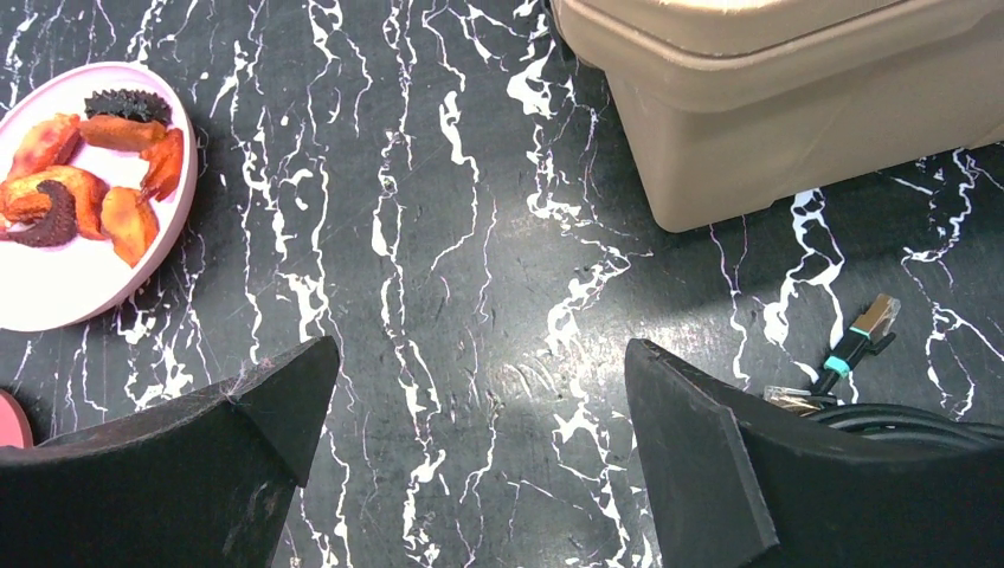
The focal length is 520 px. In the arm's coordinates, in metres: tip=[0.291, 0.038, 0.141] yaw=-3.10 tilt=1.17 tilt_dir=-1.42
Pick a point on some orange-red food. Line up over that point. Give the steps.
Orange-red food: pixel (113, 133)
Spot straight below the gripper: (548, 389)
Error right in the picture ≈ -0.290 m
Error up in the picture ≈ 0.180 m
Picture right, in the arm's axes = (cos(yaw), sin(yaw)) = (cos(-3.10), sin(-3.10)) = (-0.999, -0.042)
Picture up, in the arm's axes = (-sin(yaw), cos(yaw)) = (0.042, -0.999)
Move = error right × picture right + error up × picture up = -0.290 × (-0.999, -0.042) + 0.180 × (0.042, -0.999) = (0.297, -0.168) m
Goal = tip + move = (0.291, 0.038) + (0.297, -0.168) = (0.588, -0.130) m
Distance to move = √(0.297² + (-0.168)²) = 0.341 m
Lined up before the move (within 0.02 m)? 0.341 ≥ 0.02, so no
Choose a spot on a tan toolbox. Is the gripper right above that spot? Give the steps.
Tan toolbox: pixel (792, 77)
Spot straight below the gripper: (548, 389)
Error right in the picture ≈ 0.084 m
Error up in the picture ≈ 0.054 m
Picture right, in the arm's axes = (cos(yaw), sin(yaw)) = (cos(-3.10), sin(-3.10)) = (-0.999, -0.042)
Picture up, in the arm's axes = (-sin(yaw), cos(yaw)) = (0.042, -0.999)
Move = error right × picture right + error up × picture up = 0.084 × (-0.999, -0.042) + 0.054 × (0.042, -0.999) = (-0.082, -0.057) m
Goal = tip + move = (0.291, 0.038) + (-0.082, -0.057) = (0.209, -0.019) m
Distance to move = √((-0.082)² + (-0.057)²) = 0.100 m
Lined up (within 0.02 m)? 0.100 ≥ 0.02, so no
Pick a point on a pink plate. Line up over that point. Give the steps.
Pink plate: pixel (64, 283)
Spot straight below the gripper: (548, 389)
Error right in the picture ≈ -0.338 m
Error up in the picture ≈ 0.083 m
Picture right, in the arm's axes = (cos(yaw), sin(yaw)) = (cos(-3.10), sin(-3.10)) = (-0.999, -0.042)
Picture up, in the arm's axes = (-sin(yaw), cos(yaw)) = (0.042, -0.999)
Move = error right × picture right + error up × picture up = -0.338 × (-0.999, -0.042) + 0.083 × (0.042, -0.999) = (0.341, -0.069) m
Goal = tip + move = (0.291, 0.038) + (0.341, -0.069) = (0.632, -0.031) m
Distance to move = √(0.341² + (-0.069)²) = 0.348 m
Lined up before the move (within 0.02 m)? 0.348 ≥ 0.02, so no
